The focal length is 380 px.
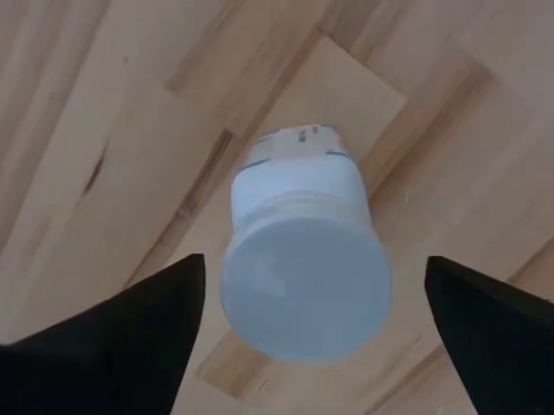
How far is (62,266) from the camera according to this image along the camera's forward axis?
0.608 ft

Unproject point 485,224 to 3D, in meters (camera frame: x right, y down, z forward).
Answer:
(0.094, 0.008, 0.164)

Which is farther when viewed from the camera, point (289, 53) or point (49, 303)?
point (49, 303)

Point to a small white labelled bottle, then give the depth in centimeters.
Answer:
[307, 259], 8.4 centimeters

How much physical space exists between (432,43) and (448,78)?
15 millimetres

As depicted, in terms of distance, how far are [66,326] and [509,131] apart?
16.5 centimetres

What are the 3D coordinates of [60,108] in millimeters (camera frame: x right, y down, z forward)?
(-90, -41, 157)

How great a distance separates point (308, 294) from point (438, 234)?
0.345 feet

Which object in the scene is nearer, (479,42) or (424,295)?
(479,42)

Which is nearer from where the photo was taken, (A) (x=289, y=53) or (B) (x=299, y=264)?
(B) (x=299, y=264)

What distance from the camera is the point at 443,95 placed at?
0.146 meters

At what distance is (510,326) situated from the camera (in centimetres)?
7.2

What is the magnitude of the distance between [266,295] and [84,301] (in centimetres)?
14.5

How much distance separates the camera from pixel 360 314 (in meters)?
0.087

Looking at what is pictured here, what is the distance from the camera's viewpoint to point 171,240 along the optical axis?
17.6cm

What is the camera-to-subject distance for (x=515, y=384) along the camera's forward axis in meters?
0.071

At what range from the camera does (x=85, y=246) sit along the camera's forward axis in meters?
0.180

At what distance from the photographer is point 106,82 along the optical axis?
152 mm
